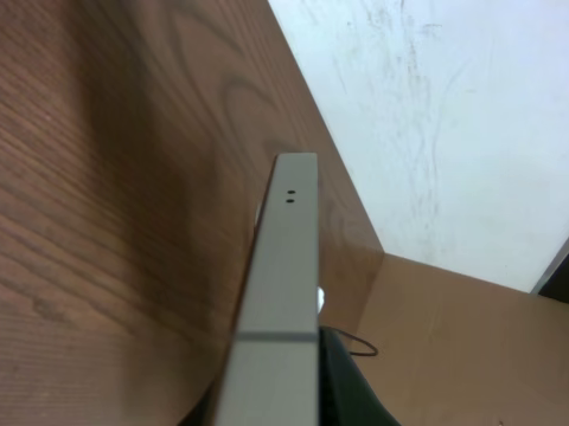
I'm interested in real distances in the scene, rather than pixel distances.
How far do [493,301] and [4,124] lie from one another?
3.313ft

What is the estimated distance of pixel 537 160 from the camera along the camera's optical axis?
45.9cm

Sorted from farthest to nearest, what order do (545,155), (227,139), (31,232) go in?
(545,155), (227,139), (31,232)

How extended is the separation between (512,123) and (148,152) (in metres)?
0.382

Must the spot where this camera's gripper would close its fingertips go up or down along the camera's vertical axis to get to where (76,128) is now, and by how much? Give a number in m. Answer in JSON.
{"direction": "up", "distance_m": 0.092}

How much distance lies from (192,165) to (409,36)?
0.244 meters

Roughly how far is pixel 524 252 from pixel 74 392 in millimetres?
751

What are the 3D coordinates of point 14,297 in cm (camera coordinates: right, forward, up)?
(-17.9, 25.7, -5.6)

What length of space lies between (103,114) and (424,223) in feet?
2.164

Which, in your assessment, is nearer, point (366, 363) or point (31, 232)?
point (31, 232)

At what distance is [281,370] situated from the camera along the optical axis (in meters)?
0.070

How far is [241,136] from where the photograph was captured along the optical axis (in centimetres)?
41.8

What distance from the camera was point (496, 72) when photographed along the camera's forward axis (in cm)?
36.7

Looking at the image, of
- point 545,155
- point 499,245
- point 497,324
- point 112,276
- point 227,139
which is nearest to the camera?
point 112,276

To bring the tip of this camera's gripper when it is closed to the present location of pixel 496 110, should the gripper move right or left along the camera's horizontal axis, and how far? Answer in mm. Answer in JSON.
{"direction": "right", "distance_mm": 230}

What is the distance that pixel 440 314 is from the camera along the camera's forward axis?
961 millimetres

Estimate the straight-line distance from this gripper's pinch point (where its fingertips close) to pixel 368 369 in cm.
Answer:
96.0

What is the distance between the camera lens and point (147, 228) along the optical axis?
339 millimetres

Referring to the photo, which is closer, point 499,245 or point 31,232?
point 31,232

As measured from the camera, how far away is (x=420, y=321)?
971mm

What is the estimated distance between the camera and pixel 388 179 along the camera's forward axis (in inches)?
26.38

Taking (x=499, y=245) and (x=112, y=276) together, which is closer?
(x=112, y=276)

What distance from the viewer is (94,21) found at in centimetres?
25.7

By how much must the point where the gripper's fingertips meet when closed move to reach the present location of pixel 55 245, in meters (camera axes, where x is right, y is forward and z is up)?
(-0.162, 0.177, 0.011)

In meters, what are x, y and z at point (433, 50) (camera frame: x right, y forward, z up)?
(0.147, 0.375, 0.161)

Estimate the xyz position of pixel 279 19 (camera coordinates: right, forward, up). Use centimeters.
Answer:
(-0.6, 42.3, 21.3)

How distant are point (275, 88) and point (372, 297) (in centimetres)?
74.8
